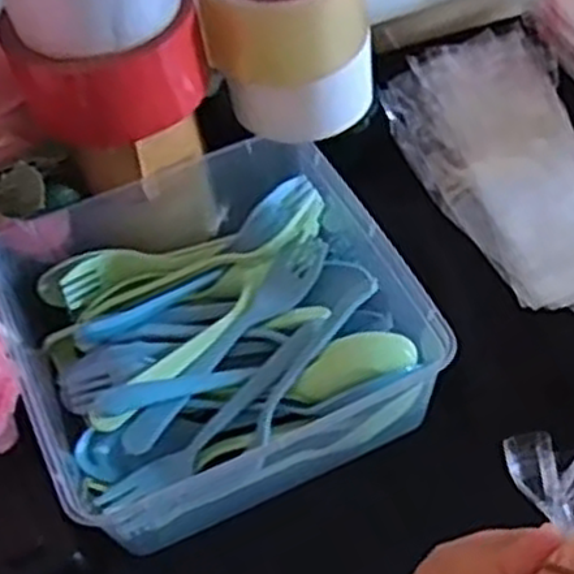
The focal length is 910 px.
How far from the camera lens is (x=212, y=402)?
47.2 centimetres

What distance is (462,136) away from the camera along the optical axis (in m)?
0.611

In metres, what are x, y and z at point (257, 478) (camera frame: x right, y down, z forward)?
(-0.015, 0.096, 0.452)

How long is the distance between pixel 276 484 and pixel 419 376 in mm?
92

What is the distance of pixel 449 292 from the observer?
0.531 m

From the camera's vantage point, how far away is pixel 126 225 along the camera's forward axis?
563mm

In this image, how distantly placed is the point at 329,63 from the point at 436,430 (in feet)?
0.730

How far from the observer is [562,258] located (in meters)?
0.545

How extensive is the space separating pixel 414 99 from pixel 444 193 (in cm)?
7.6

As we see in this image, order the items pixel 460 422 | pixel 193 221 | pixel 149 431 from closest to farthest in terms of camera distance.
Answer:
pixel 149 431
pixel 460 422
pixel 193 221

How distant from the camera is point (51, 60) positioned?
1.574ft

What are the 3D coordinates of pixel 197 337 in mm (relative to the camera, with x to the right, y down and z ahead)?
(-47, 27, 486)

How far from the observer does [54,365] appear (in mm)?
525

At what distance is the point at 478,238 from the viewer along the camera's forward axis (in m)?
0.563

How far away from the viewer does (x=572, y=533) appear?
11.33 inches

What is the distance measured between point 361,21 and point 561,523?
1.118ft

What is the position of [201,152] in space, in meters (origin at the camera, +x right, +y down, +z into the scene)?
(-0.052, -0.081, 0.567)

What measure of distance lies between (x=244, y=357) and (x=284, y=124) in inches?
6.19

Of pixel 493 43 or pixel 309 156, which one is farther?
pixel 493 43

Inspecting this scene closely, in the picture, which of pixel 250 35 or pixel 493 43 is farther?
pixel 493 43

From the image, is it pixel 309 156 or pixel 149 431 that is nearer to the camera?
pixel 149 431

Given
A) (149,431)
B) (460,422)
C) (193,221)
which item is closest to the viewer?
(149,431)

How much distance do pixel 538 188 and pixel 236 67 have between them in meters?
0.207
